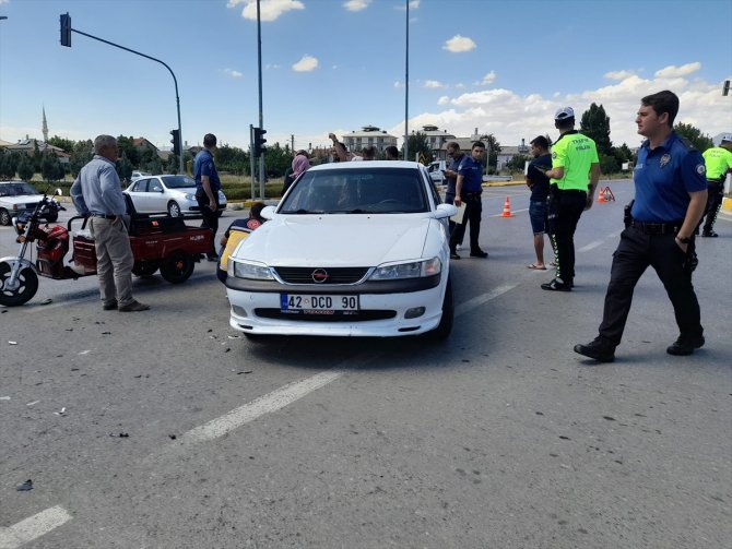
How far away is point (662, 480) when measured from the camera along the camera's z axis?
2.74 meters

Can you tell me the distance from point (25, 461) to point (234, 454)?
1.02 m

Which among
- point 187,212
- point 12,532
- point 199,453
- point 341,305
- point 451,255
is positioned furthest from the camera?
point 187,212

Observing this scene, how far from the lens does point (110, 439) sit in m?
3.14

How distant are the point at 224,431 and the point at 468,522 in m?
1.46

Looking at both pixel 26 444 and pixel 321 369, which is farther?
pixel 321 369

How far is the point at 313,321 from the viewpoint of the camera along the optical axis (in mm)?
4188

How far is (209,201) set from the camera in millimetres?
9062

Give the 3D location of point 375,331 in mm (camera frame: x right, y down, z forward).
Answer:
(66, 403, 4141)

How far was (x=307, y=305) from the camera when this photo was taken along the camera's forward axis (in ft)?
13.5

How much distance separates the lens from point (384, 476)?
2756 mm

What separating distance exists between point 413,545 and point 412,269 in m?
2.25

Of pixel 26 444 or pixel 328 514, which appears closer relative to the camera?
pixel 328 514

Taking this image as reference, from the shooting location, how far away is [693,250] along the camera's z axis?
419cm

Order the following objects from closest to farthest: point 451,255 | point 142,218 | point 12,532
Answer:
1. point 12,532
2. point 142,218
3. point 451,255

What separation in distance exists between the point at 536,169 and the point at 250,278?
14.2 feet

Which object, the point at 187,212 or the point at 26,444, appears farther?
the point at 187,212

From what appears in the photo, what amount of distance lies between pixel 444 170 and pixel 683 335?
5.26 metres

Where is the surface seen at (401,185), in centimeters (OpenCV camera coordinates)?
(35, -89, 583)

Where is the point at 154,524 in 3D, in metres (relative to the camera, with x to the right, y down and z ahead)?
(-0.86, 1.02, 2.39)

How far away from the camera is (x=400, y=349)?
4.58 meters

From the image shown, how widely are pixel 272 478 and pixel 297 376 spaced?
1.36 metres

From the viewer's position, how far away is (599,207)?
21.3 meters
